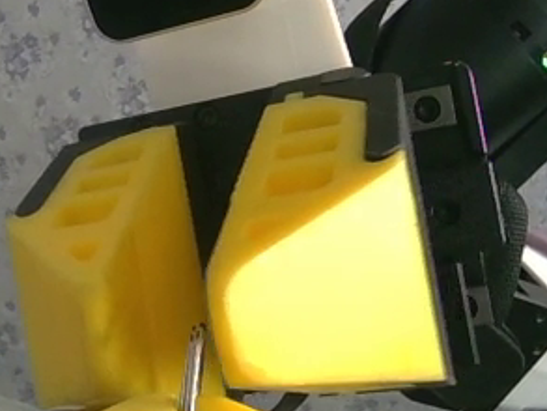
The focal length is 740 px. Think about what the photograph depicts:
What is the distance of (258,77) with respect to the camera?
0.177m

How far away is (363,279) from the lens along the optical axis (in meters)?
0.103

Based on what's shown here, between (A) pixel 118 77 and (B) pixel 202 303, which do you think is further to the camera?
(A) pixel 118 77

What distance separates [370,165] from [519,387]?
0.234 metres

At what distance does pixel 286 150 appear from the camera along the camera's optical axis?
4.93 inches

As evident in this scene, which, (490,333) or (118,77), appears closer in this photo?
(490,333)

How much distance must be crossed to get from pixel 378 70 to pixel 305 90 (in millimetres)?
94

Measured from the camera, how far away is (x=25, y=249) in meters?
0.111

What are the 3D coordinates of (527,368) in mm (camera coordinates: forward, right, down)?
(299, 96, 62)

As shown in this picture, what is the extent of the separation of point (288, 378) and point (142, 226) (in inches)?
1.44

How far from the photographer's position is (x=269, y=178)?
0.114 metres

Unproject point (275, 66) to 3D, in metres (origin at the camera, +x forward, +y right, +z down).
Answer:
(0.176, 0.000, -0.034)

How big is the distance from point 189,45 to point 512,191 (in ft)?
0.473

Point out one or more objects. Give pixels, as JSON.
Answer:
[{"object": "keyring", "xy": [195, 383]}]

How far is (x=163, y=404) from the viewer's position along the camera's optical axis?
0.087 meters

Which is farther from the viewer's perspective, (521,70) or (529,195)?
(529,195)

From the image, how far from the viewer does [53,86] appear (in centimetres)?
66.9

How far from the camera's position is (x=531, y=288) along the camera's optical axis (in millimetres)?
300
